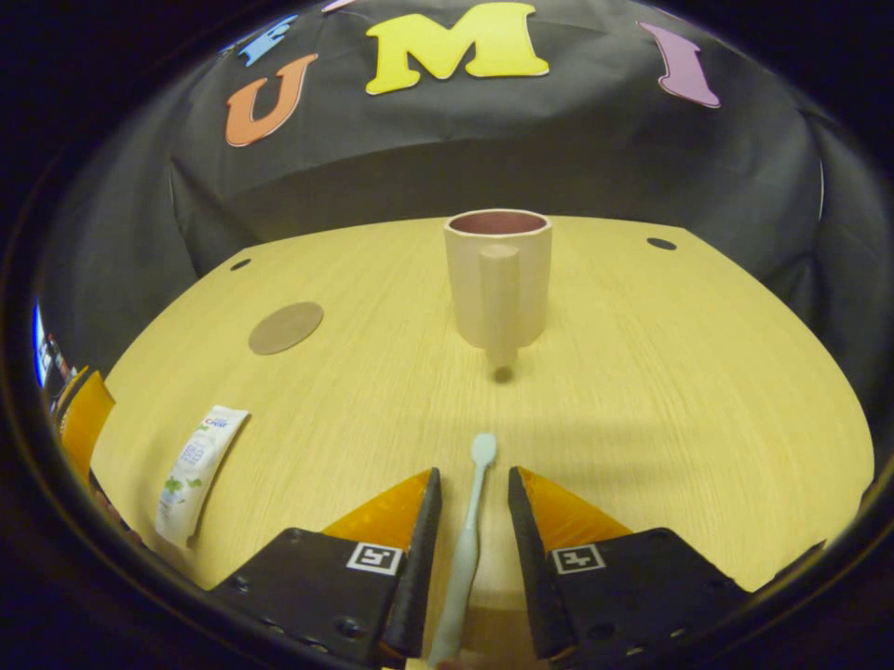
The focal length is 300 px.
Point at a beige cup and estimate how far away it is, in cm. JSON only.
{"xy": [495, 238], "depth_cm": 16.4}
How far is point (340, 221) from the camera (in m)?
0.544
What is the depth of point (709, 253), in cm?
39.2
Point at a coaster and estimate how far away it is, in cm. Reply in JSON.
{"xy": [284, 328], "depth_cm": 27.3}
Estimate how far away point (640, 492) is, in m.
0.131
